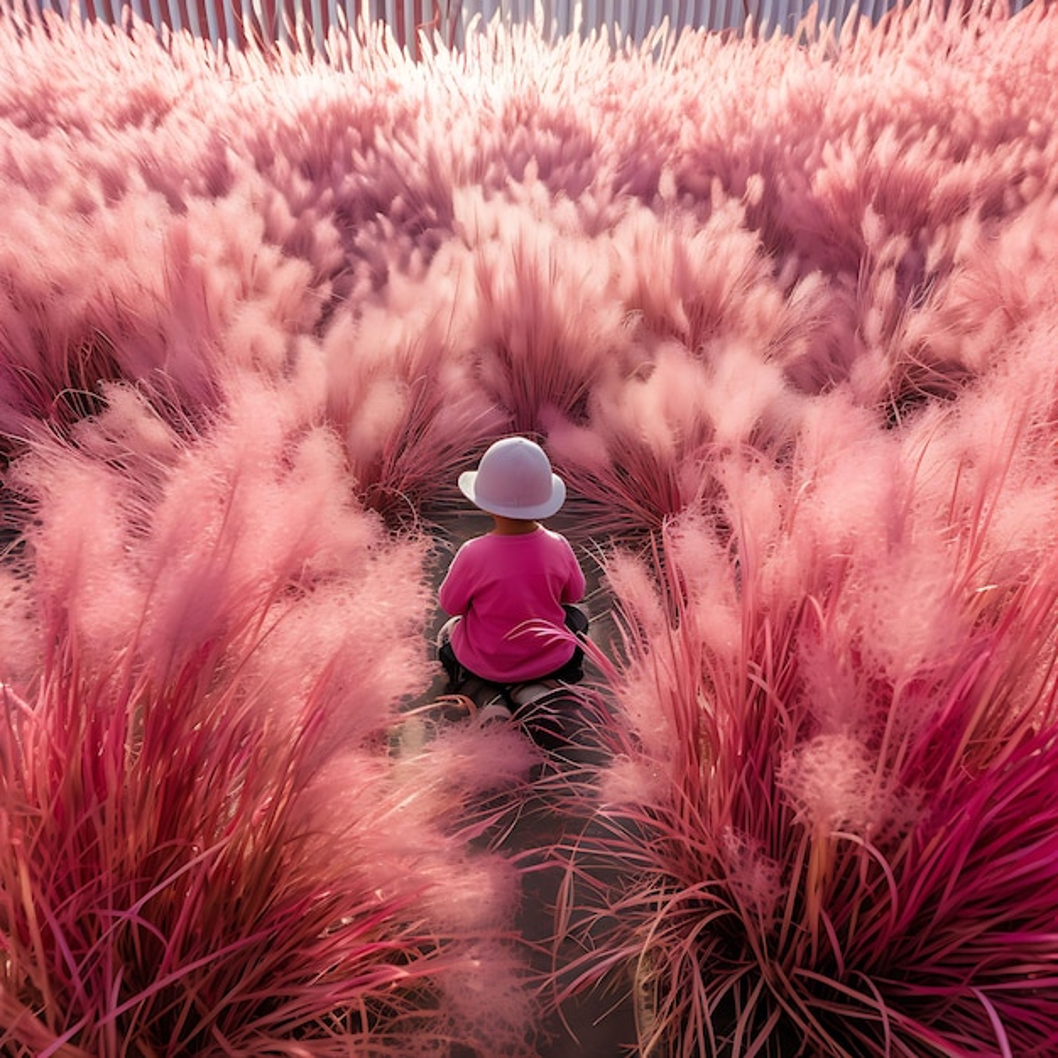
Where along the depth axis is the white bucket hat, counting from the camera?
8.6 feet
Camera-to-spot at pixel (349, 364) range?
10.3 feet
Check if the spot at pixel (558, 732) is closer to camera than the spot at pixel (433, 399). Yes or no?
yes
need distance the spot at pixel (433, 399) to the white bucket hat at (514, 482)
2.7 feet
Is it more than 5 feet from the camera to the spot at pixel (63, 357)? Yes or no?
yes
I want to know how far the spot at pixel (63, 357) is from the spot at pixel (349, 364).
3.0 feet
